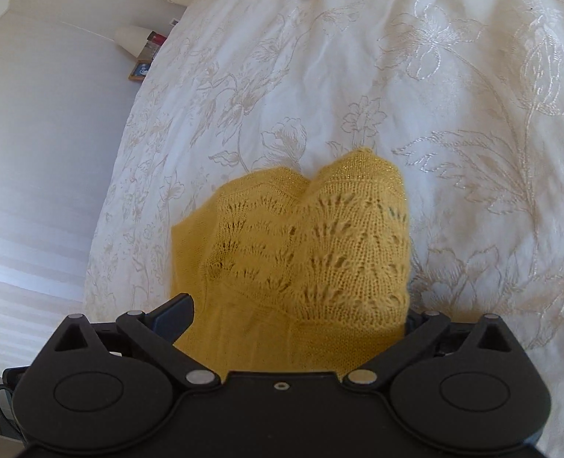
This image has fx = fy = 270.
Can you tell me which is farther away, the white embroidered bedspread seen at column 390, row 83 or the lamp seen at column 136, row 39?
the lamp
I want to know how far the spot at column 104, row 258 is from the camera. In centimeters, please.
roughly 48.4 cm
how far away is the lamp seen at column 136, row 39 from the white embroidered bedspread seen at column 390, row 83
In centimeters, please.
roughly 161.3 cm
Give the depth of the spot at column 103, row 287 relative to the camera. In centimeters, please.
roughly 45.8 cm
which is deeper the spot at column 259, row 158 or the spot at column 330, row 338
the spot at column 259, row 158
